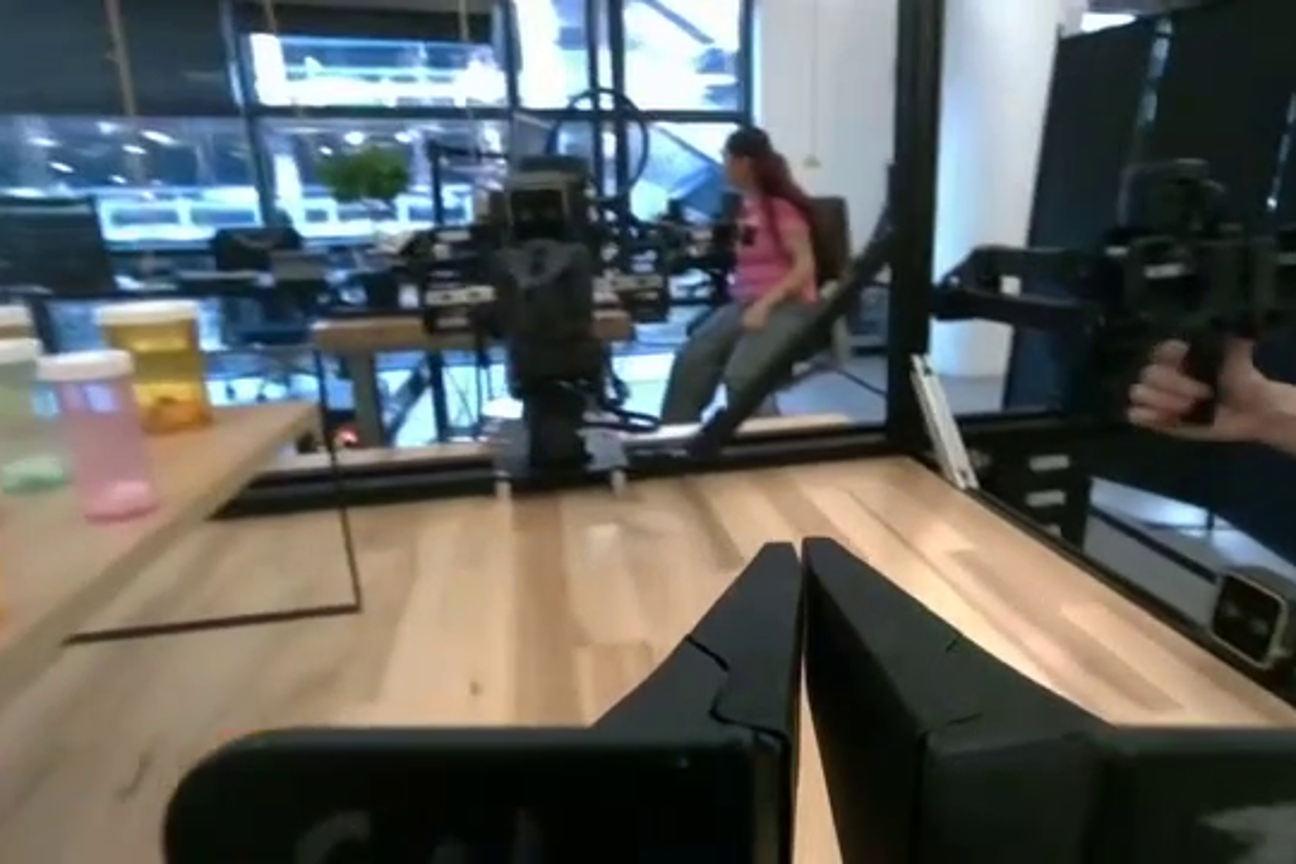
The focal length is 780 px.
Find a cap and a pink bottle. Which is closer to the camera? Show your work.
Cap: at (152, 310), depth: about 39.5 cm
Pink bottle: at (87, 375), depth: about 28.0 cm
Depths: 28.0 < 39.5
Answer: pink bottle
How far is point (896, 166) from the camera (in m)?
0.756
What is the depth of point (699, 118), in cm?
413.3
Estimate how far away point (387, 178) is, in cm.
201.4
